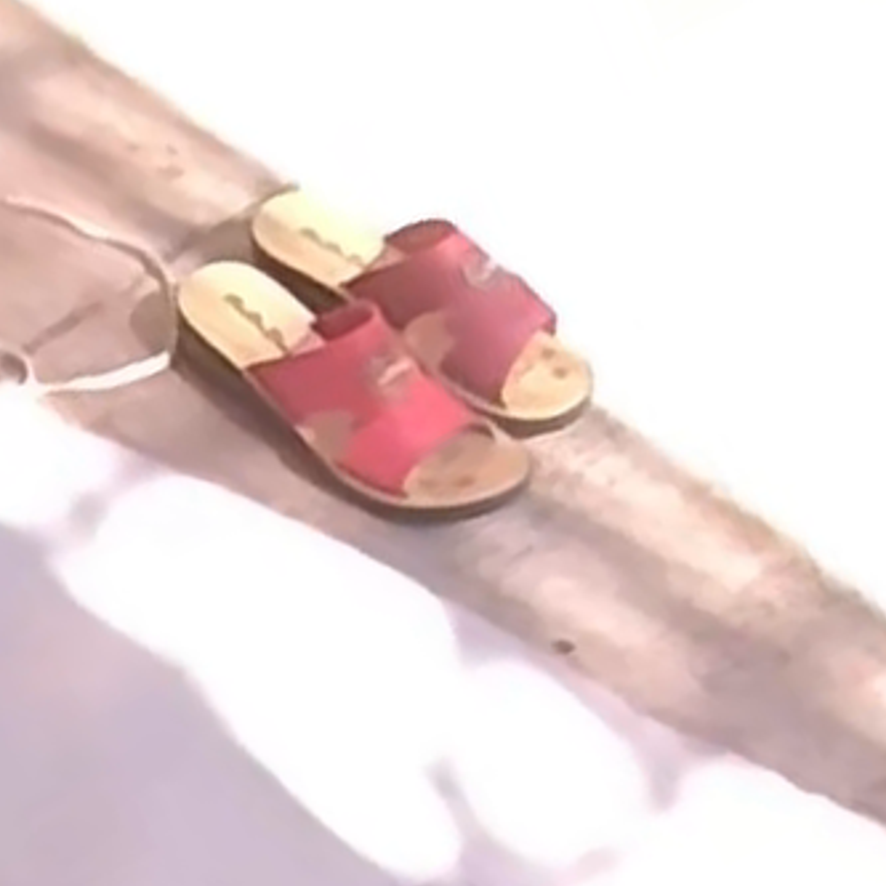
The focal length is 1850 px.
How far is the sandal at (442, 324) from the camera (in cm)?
107.9
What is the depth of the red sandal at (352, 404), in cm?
103.1
